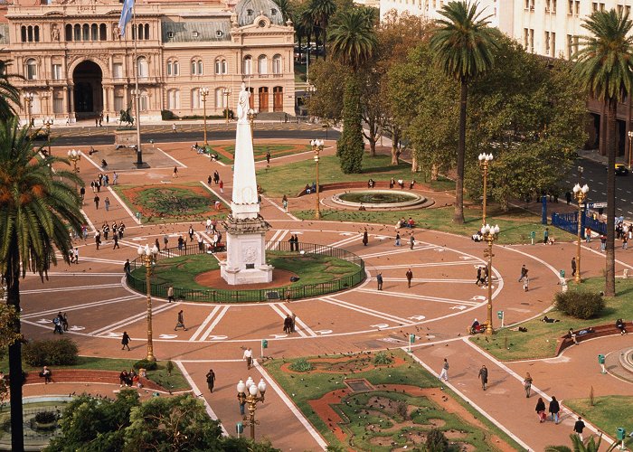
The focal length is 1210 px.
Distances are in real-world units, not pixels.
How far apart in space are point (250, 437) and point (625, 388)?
19.3 meters

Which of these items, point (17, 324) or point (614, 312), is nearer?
point (17, 324)

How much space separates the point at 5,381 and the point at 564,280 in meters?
38.9

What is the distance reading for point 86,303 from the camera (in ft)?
246

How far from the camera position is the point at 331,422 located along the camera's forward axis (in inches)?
2111

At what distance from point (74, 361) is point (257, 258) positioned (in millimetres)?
19355

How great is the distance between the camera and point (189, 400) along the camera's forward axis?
44.2 metres

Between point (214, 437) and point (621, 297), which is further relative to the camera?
point (621, 297)

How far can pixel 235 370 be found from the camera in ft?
203

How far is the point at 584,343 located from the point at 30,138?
31119mm

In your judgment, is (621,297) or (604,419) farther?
(621,297)

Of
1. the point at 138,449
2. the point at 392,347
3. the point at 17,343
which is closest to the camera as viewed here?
the point at 138,449

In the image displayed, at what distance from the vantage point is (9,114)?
70.7 m

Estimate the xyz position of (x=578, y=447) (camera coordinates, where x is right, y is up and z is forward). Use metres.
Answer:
(8.44, -7.12, 38.97)

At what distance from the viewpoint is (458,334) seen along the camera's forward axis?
2665 inches

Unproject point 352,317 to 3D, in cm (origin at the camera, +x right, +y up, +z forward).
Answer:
(212, -544, 7162)

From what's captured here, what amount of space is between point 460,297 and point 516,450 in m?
25.7

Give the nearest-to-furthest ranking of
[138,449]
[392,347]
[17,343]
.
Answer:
[138,449] → [17,343] → [392,347]

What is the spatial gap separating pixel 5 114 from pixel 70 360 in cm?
1824

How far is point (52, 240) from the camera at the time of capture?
52938 mm

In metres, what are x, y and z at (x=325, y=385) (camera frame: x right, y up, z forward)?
(0.46, -7.73, 58.53)

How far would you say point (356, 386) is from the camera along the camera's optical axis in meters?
58.3

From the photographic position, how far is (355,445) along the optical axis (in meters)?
51.0
